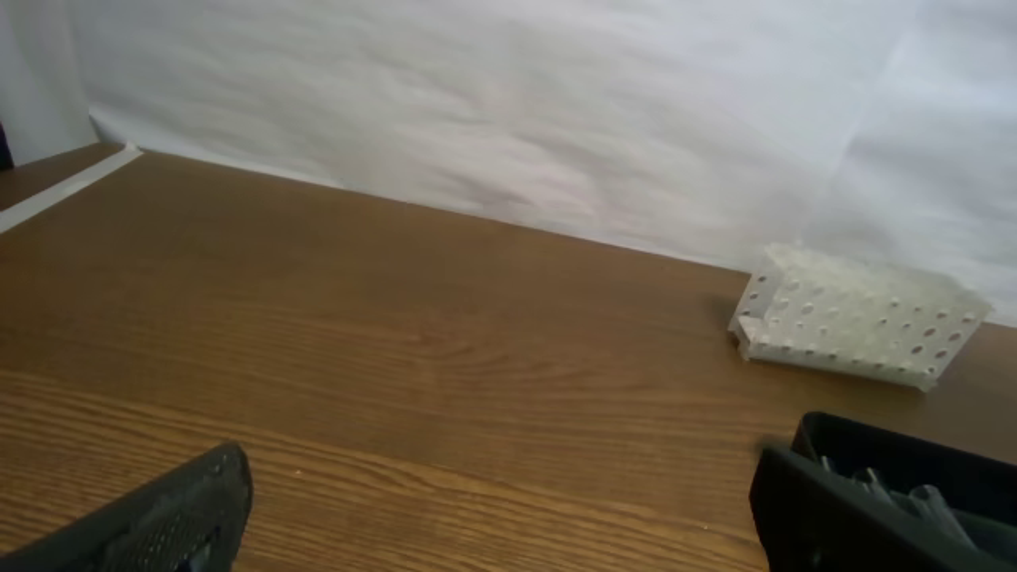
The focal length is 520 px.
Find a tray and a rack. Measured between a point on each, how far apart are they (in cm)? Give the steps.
Tray: pixel (938, 455), depth ≈ 33.1 cm
Rack: pixel (858, 315), depth ≈ 43.7 cm
Offset across the image ≈ 8.8 cm
Depth offset = 43.7 - 33.1 = 10.6 cm
Straight-line distance = sqrt(offset across the image^2 + depth offset^2) = sqrt(8.8^2 + 10.6^2) = 13.8 cm
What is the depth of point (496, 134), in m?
0.590
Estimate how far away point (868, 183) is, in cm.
56.4
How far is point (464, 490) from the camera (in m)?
0.298
